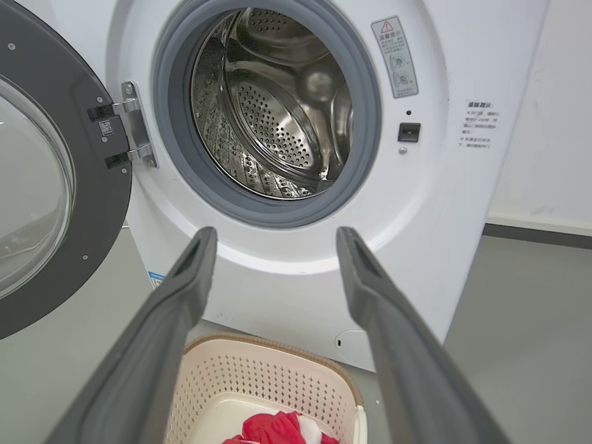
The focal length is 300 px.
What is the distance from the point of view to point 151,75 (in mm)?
439

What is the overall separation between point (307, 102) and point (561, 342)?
0.786 metres

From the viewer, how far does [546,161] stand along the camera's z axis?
0.846m

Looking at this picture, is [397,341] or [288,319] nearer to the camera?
[397,341]

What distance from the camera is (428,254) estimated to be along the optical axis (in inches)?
16.60

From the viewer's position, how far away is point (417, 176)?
385 mm

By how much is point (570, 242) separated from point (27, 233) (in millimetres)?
1297

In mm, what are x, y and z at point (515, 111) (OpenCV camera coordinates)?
(213, -107, 307)

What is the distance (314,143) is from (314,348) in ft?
1.650

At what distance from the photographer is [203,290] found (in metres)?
0.091

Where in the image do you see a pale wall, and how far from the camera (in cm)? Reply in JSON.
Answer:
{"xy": [588, 123], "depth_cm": 77.4}

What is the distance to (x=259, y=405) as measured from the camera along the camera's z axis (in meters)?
0.564

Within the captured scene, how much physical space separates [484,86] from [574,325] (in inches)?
27.87

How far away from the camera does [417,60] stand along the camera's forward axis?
324mm

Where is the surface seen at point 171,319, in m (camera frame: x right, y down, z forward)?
(-0.032, 0.025, 0.075)

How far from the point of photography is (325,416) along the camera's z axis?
0.504m

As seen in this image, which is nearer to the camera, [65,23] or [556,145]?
[65,23]

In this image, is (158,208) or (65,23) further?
(158,208)
